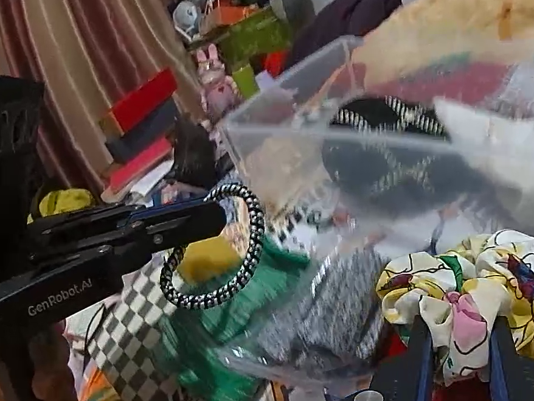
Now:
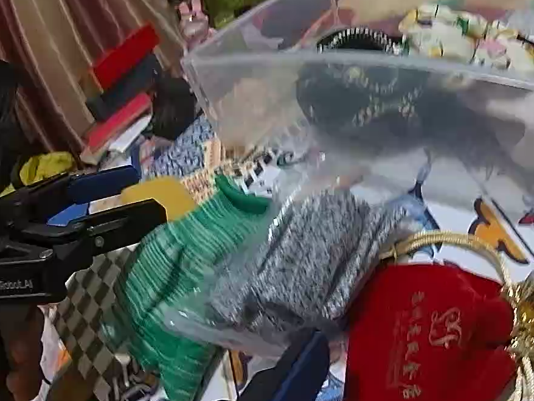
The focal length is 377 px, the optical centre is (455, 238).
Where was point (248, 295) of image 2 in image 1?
[294, 338]
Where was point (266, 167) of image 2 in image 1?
[297, 224]
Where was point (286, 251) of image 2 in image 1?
[326, 302]
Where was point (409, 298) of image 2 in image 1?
hidden
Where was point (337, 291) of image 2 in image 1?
[368, 335]
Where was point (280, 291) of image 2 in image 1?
[322, 335]
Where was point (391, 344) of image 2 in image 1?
hidden
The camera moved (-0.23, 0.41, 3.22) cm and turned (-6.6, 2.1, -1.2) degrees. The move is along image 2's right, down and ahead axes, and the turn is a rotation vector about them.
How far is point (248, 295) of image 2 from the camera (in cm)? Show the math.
Same point in image 1: (294, 338)
Lens distortion: too large to triangulate
Estimated depth: about 12.2 cm
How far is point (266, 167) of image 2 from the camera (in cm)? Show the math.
Same point in image 1: (297, 224)
Lens distortion: too large to triangulate
Estimated depth: about 21.5 cm
